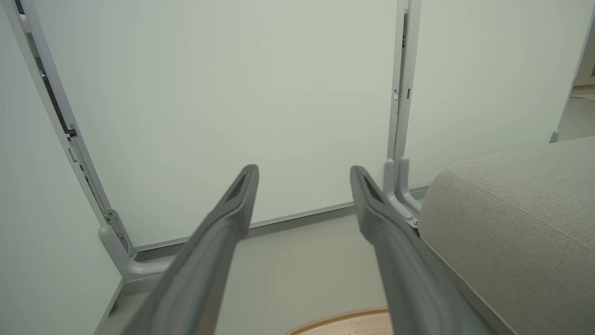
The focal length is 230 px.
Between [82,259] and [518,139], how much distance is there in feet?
5.33

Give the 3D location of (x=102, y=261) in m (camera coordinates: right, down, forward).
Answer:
(-0.496, 0.256, 0.554)

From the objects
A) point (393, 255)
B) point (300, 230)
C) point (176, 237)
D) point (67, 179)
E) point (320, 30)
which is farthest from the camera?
point (300, 230)

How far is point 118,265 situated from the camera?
1.998 feet

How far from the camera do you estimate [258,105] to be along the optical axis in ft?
2.25

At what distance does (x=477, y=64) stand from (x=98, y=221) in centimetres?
131.1

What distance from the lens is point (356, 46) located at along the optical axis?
699 mm

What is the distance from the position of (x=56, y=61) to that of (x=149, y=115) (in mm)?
238

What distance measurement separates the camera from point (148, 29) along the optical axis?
1.806ft

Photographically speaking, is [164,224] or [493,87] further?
[493,87]

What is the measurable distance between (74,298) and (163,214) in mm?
307

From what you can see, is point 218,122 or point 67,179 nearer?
point 67,179

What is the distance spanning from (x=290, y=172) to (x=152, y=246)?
532mm

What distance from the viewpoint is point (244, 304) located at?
24.69 inches

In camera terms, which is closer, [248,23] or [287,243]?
[248,23]

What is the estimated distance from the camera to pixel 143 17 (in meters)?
0.54

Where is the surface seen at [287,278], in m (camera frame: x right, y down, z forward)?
(-0.032, 0.359, 0.693)

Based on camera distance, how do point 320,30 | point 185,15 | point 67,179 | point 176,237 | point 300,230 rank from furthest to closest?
point 300,230
point 176,237
point 320,30
point 185,15
point 67,179

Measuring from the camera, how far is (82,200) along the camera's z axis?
0.53m

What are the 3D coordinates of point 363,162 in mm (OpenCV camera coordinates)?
(244, 7, 849)

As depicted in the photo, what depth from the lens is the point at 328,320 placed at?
42.3 centimetres

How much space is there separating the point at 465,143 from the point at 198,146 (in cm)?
103.3

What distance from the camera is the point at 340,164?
2.727 feet
